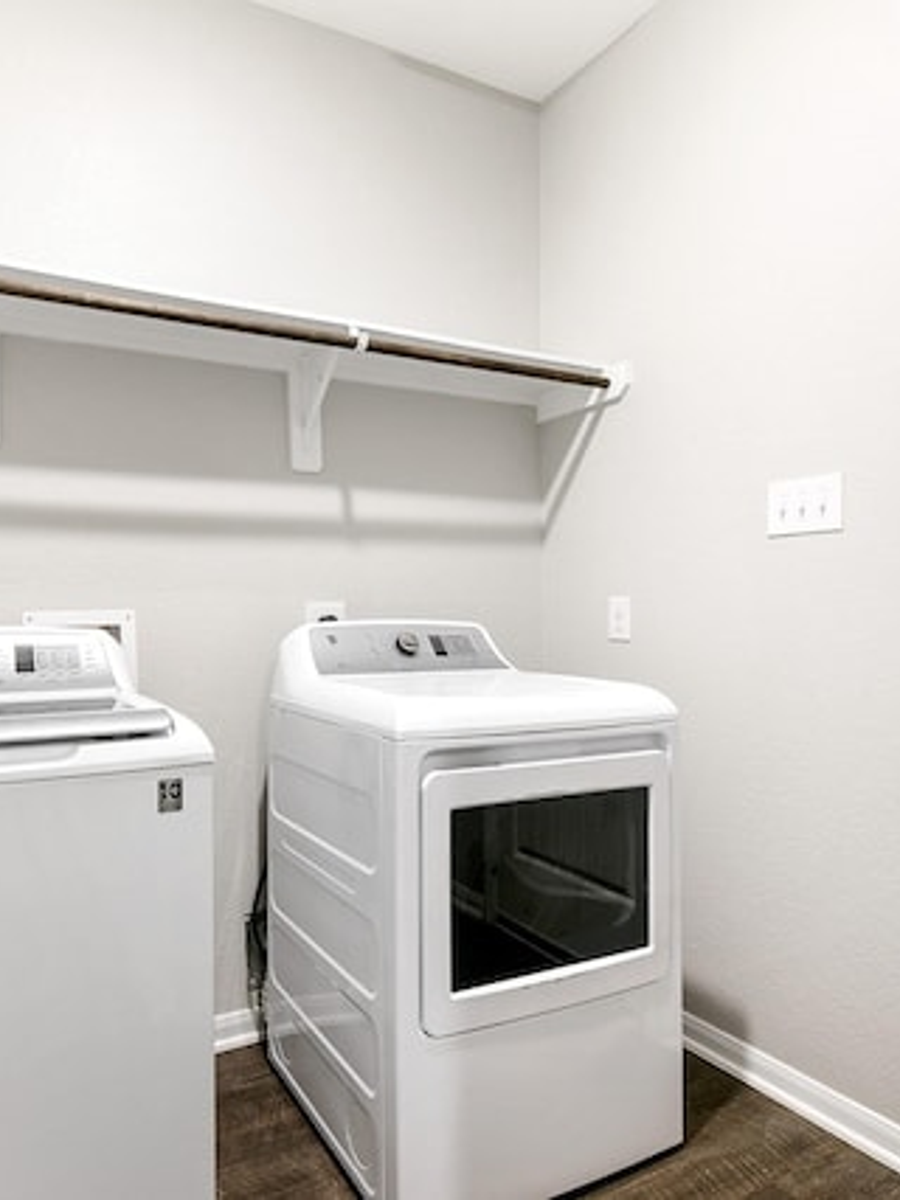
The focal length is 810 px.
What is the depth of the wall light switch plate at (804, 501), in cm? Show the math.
Opposite edges: (765, 505), (843, 505)
Actual span: about 16.7 cm
Apparent span = 843 - 765 = 78 px
Depth = focal length * actual span / apparent span = 810 * 16.7 / 78 = 173.4 cm
